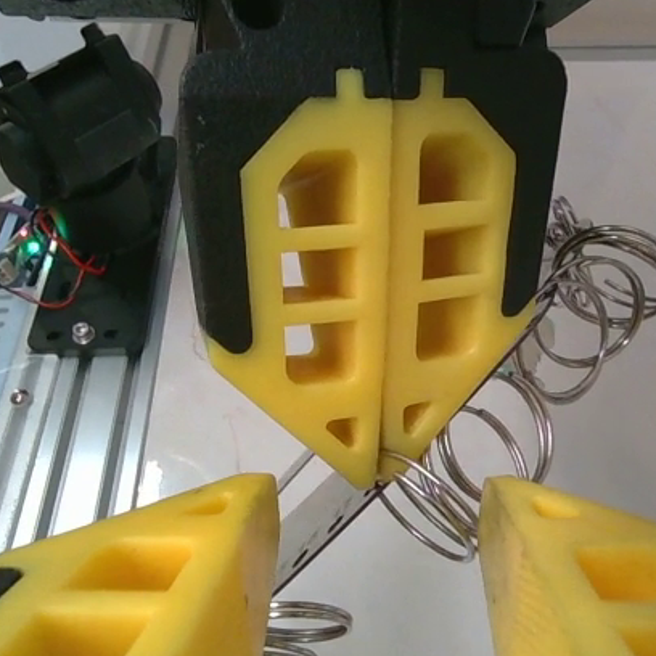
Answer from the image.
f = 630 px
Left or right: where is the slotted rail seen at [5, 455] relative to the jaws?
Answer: left
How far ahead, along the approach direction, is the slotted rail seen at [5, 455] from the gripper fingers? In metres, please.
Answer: 0.196
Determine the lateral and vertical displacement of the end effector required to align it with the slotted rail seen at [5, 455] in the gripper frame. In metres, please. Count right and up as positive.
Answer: [-0.207, -0.172]
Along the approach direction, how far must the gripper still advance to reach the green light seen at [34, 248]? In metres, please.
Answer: 0.309
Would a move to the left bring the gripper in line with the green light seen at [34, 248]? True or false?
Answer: True.
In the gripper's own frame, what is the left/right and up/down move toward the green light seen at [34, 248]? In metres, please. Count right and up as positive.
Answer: [-0.227, -0.097]
